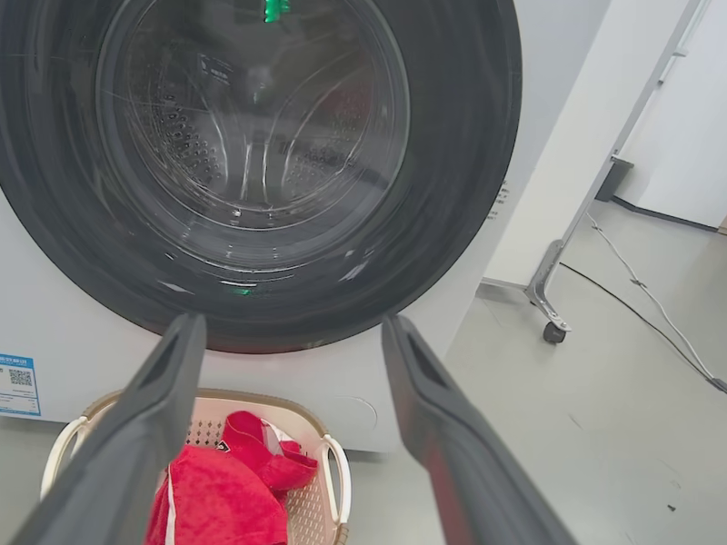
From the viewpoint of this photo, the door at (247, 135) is 38.7 cm away.
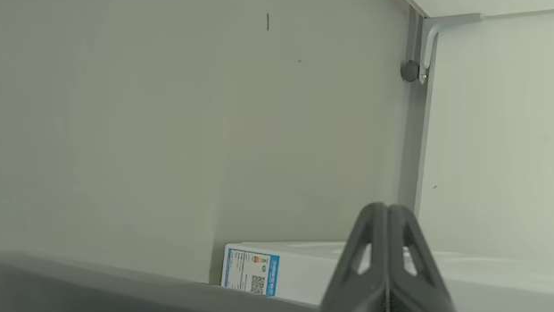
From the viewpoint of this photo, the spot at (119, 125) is 56.8 cm away.
